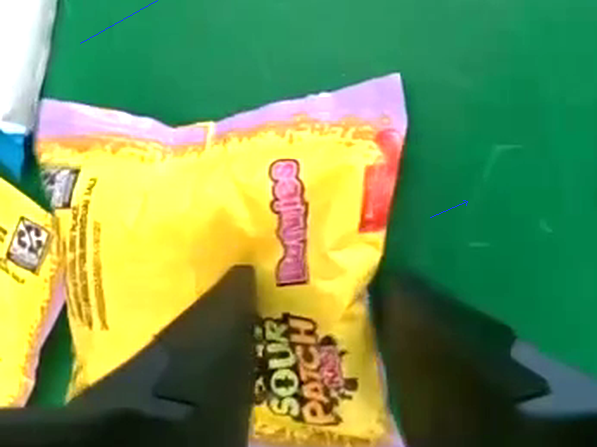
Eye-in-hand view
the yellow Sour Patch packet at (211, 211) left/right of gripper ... Left
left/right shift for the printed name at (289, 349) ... 0.8 cm to the left
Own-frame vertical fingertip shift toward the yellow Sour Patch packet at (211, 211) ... Up
